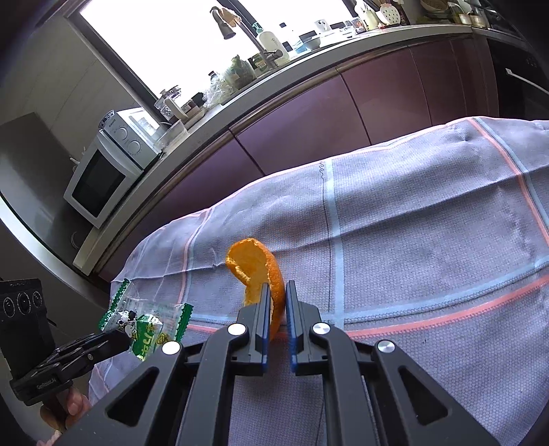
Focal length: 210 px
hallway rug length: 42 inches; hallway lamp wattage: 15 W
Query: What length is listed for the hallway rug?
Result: 42 inches
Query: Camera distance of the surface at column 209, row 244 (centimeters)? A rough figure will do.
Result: 22
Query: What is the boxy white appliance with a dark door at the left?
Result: It is a microwave.
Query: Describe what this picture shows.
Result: A black gripper reaches toward a curved orange object on a striped grey-blue cloth, with a crinkly green and clear packet to the left and a kitchen counter behind.
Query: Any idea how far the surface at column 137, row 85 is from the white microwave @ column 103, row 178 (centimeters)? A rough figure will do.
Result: 61
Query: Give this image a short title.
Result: Gripper over a striped cloth
